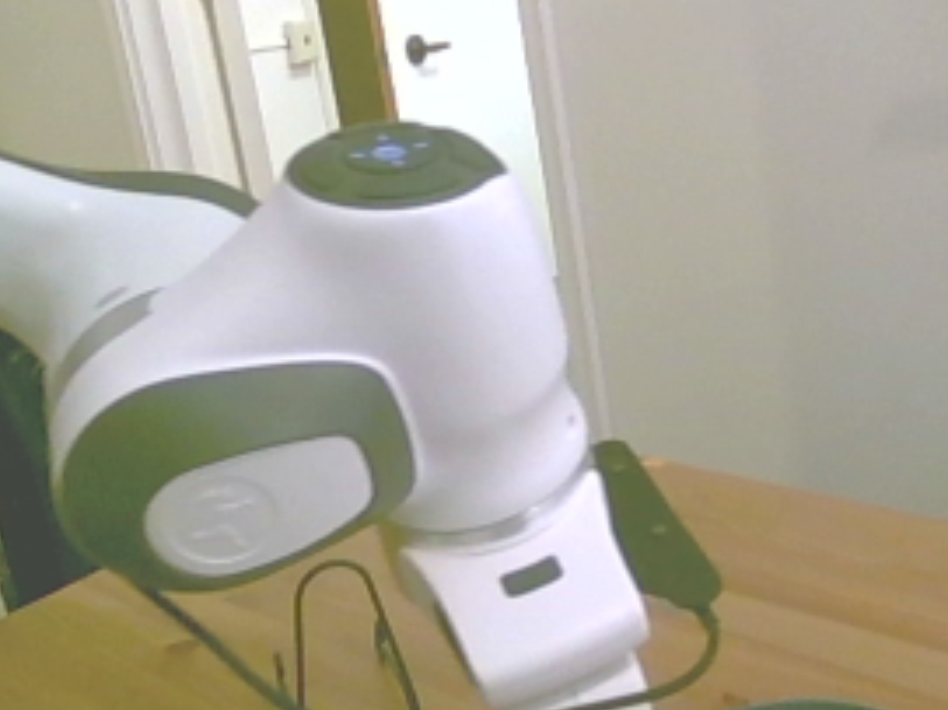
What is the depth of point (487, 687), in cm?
46.3
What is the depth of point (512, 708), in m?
0.48
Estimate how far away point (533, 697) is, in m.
0.48
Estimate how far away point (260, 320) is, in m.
0.43
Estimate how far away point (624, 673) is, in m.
0.48
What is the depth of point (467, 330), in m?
0.45
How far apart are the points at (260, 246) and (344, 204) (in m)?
0.03
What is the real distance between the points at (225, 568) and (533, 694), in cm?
11.3
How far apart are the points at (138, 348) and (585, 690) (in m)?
0.19
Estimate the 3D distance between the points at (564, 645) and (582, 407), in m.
0.09
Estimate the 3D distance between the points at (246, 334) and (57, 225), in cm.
12.0
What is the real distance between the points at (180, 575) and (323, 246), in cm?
11.6
